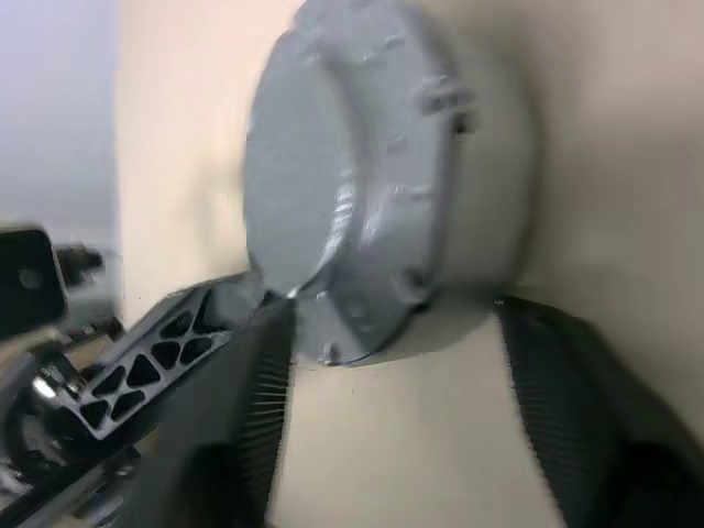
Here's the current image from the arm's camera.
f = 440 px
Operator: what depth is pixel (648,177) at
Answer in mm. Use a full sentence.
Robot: From the lens, pixel (648,177) is about 75 mm away.
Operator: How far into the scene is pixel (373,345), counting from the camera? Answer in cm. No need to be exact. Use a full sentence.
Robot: From where the picture was taken, pixel (373,345) is about 9 cm away.
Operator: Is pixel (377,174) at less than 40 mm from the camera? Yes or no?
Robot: No
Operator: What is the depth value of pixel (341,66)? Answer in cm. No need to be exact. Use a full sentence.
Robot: The camera sees pixel (341,66) at a depth of 8 cm.
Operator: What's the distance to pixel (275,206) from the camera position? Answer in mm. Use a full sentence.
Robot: The distance from the camera to pixel (275,206) is 103 mm.
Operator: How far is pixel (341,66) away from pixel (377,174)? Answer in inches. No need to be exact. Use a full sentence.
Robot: Measured in 3D, the distance from pixel (341,66) to pixel (377,174) is 1 in.
